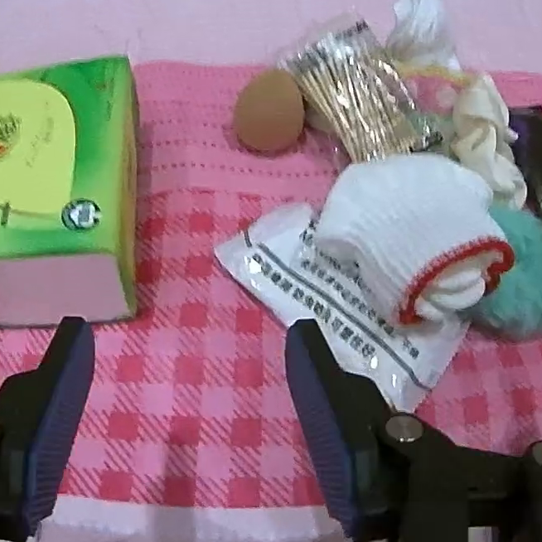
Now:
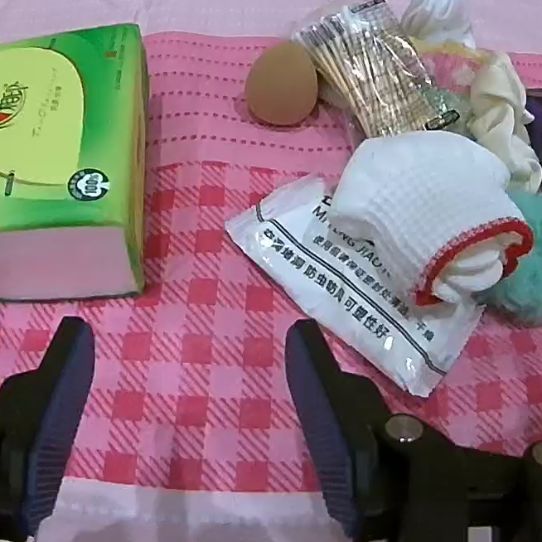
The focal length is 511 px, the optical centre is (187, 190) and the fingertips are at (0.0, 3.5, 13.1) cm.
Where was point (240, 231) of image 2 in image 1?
[229, 256]
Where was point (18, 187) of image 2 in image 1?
[14, 217]
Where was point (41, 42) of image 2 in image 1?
[34, 75]
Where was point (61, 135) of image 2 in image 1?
[54, 166]
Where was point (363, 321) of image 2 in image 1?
[349, 340]
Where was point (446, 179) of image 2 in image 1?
[428, 200]
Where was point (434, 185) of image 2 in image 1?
[417, 207]
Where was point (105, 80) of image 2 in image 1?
[96, 112]
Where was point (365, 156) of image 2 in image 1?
[348, 180]
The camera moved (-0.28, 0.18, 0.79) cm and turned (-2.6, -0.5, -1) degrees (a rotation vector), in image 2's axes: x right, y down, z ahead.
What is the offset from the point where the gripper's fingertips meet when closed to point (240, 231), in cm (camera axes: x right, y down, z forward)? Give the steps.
Same point in image 1: (229, 256)
Lens distortion: small
Corrected for the turn = (229, 256) rotated by (2.6, 0.5, 1) degrees = (232, 233)
Shift in x = 232 - 240 = -8 px, too small to triangulate
Depth by eye ≈ 23.4 cm
Right of the camera = (x - centre x) · depth / focal length = (240 - 187) · 23.4 / 511 = 2.4 cm
Down from the camera = (y - centre y) · depth / focal length = (231 - 190) · 23.4 / 511 = 1.9 cm
From the fingertips = (right, down, depth) - fingertips = (2.4, 1.9, 23.4) - (0.0, 3.5, 13.1) = (2.4, -1.6, 10.3) cm
Would closing now pinch that exact spot? no
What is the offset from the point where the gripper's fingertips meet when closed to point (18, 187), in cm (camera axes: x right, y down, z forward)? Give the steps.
Same point in image 1: (14, 217)
Lens distortion: small
Corrected for the turn = (14, 217) rotated by (2.6, 0.5, 1) degrees = (19, 191)
Shift in y = 191 - 187 = 4 px, too small to triangulate
Depth by eye ≈ 19.0 cm
Right of the camera ≈ -6.5 cm
Down from the camera ≈ -0.1 cm
From the fingertips = (right, down, depth) - fingertips = (-6.5, -0.1, 19.0) - (0.0, 3.5, 13.1) = (-6.5, -3.6, 5.9) cm
Would closing now pinch that exact spot? no
